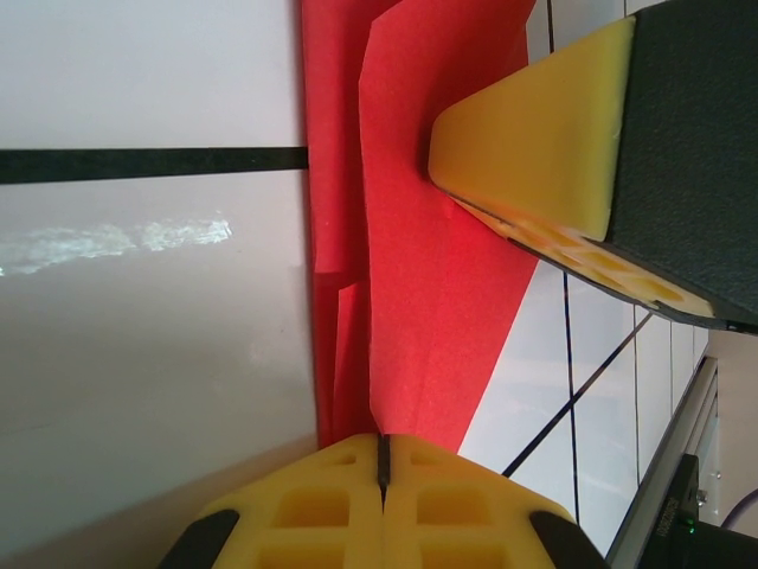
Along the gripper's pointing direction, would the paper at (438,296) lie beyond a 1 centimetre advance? Yes.
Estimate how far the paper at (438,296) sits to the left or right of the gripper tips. Should be 1.3 centimetres to the right.
